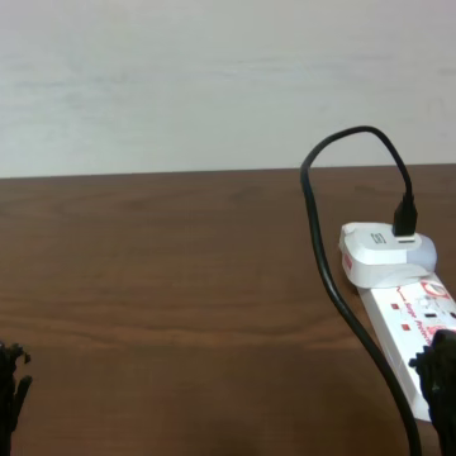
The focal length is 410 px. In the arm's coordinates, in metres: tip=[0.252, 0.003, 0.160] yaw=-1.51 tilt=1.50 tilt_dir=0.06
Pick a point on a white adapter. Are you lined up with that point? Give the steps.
White adapter: at (388, 261)
Going straight down, the gripper lands: below the image
Error right in the image: about 0.135 m
Error up in the image: about 0.211 m
Image right, in the arm's axes = (cos(yaw), sin(yaw)) = (cos(-1.51), sin(-1.51)) = (0.061, -0.998)
Image up, in the arm's axes = (-sin(yaw), cos(yaw)) = (0.998, 0.061)
Move = error right * image right + error up * image up = 0.135 * (0.061, -0.998) + 0.211 * (0.998, 0.061) = (0.219, -0.122) m
Target = tip + move = (0.252, 0.003) + (0.219, -0.122) = (0.471, -0.119) m
Distance to move = sqrt(0.219^2 + (-0.122)^2) = 0.251 m
Lined up (within 0.02 m)? 0.251 >= 0.02, so no
